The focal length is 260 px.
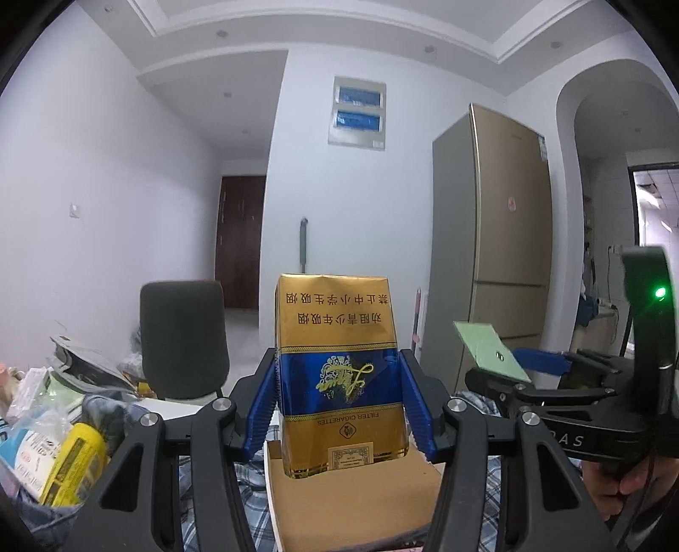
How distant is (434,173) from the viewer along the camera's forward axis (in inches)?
53.03

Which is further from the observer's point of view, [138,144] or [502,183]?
[138,144]

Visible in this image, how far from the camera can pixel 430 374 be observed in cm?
133.7

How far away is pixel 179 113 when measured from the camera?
1.902 meters

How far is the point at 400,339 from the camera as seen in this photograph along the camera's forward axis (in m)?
1.493

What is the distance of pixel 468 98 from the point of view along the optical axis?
4.352 feet

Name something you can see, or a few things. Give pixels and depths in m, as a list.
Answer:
- open cardboard box (357, 505): 0.237 m

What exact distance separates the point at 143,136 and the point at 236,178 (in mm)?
2243

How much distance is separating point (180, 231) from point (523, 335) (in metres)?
3.274

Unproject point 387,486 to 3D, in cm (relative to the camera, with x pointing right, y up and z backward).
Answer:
(6.5, -26.8, -27.0)

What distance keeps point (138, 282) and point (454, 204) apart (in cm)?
246.5

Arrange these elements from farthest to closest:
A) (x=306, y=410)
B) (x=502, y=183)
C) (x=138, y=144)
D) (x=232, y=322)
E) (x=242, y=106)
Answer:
(x=232, y=322)
(x=242, y=106)
(x=138, y=144)
(x=502, y=183)
(x=306, y=410)

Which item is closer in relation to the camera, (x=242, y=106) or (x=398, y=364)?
(x=398, y=364)

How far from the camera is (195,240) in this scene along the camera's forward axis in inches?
118.79

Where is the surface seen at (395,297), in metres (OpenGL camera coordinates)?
(0.322, -0.061, -1.455)

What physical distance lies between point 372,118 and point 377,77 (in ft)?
1.160

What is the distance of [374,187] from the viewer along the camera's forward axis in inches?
53.70

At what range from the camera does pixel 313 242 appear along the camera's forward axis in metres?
1.368
